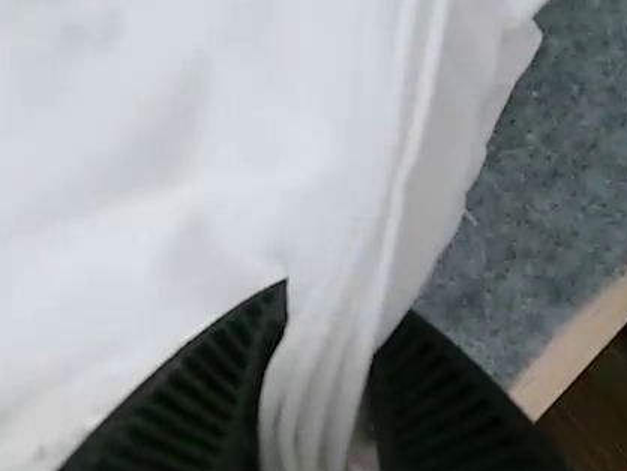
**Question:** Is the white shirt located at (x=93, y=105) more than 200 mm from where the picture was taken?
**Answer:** No

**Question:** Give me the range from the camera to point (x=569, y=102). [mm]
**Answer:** Around 147 mm

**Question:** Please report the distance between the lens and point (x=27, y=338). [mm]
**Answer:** Around 146 mm

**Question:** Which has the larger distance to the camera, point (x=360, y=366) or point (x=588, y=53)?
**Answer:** Point (x=588, y=53)

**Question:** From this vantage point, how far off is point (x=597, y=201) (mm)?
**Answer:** Around 151 mm

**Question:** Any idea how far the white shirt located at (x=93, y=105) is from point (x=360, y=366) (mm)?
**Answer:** Around 76 mm

